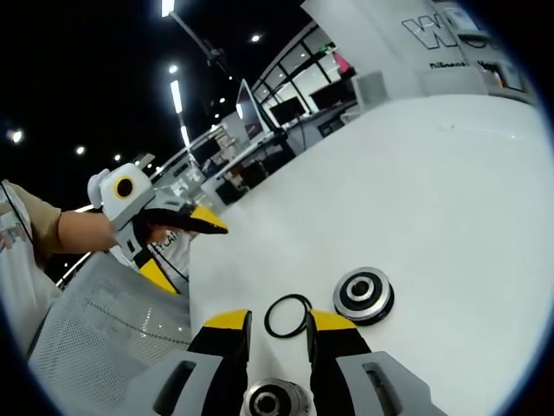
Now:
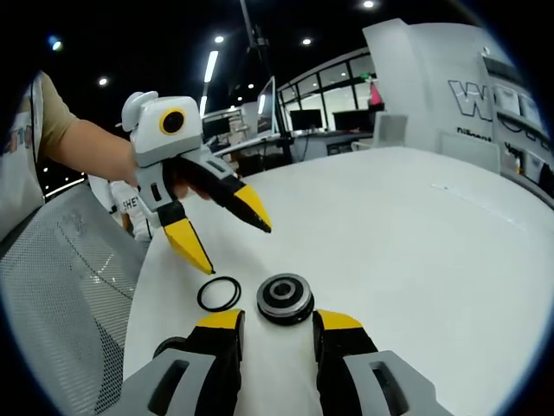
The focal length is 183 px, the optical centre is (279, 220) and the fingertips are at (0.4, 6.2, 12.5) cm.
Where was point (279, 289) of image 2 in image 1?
[356, 289]
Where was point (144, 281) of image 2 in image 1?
[194, 321]
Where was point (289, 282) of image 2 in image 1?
[365, 279]
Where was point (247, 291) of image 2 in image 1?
[317, 303]
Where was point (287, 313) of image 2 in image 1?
[371, 313]
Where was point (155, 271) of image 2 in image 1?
[201, 308]
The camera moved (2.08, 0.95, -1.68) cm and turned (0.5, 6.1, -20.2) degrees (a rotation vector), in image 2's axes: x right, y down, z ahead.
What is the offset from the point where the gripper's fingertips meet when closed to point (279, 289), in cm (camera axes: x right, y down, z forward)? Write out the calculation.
Match in image 1: (356, 289)
Lens distortion: too large to triangulate
Depth: about 13.4 cm
Right of the camera: about 0.0 cm
Down from the camera: about 5.3 cm
From the fingertips = (right, down, depth) - fingertips = (0.0, 5.3, 13.4) - (0.4, 6.2, 12.5) = (-0.4, -0.9, 0.9) cm
If I closed now, would that point be between the fingertips? maybe
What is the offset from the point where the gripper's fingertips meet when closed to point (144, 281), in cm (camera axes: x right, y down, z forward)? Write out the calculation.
Match in image 1: (194, 321)
Lens distortion: too large to triangulate
Depth: about 18.8 cm
Right of the camera: about -18.3 cm
Down from the camera: about 8.2 cm
From the fingertips = (right, down, depth) - fingertips = (-18.3, 8.2, 18.8) - (0.4, 6.2, 12.5) = (-18.7, 2.0, 6.3) cm
If I closed now, would that point be between the fingertips? no
